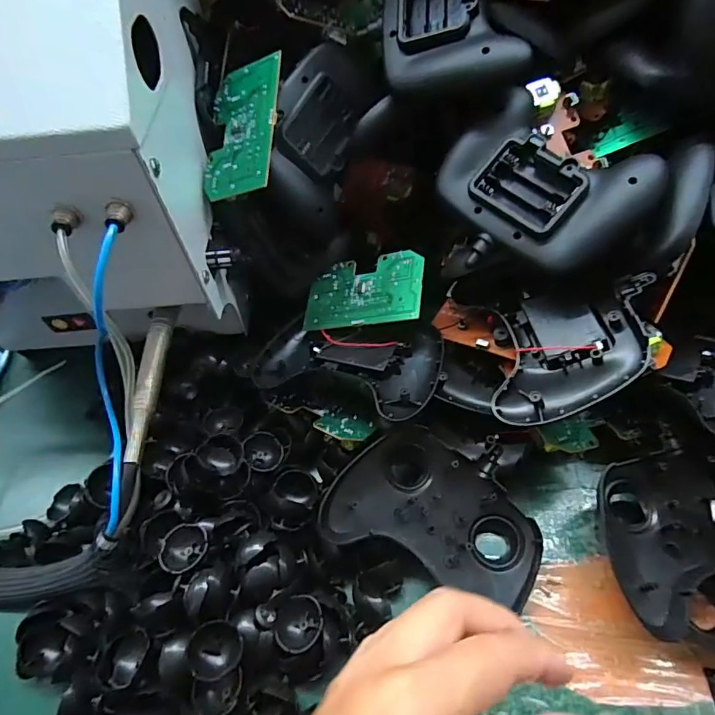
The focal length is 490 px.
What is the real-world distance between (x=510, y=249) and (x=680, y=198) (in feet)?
0.32

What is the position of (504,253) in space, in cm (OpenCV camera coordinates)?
(8.9, -6.3, 29.4)

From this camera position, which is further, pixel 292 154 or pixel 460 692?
pixel 292 154

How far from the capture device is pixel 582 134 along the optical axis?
0.36m

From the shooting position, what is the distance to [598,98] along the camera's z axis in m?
0.34

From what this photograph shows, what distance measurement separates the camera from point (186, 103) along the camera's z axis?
1.005ft

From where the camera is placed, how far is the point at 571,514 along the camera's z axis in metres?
0.31

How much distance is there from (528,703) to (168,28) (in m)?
0.43

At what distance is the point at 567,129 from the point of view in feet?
1.06

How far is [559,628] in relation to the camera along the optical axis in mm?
276

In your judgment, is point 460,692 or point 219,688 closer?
point 460,692

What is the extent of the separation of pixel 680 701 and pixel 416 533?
0.15 m

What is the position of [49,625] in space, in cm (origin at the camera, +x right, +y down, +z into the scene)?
(-18.0, 15.7, 28.5)

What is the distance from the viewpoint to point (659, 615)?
253mm

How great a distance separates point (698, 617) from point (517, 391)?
0.16 metres

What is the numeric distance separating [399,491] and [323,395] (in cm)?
9.5

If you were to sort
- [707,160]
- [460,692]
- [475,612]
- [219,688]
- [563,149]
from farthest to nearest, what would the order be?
1. [563,149]
2. [707,160]
3. [219,688]
4. [475,612]
5. [460,692]

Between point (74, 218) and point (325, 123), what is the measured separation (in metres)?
0.17

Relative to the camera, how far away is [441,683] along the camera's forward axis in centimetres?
14.6

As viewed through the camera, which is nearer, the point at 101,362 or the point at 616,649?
the point at 616,649

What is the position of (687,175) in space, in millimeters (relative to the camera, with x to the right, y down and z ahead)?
(188, -103, 276)

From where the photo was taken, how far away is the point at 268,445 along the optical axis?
1.097ft

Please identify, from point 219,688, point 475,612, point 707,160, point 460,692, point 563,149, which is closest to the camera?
point 460,692
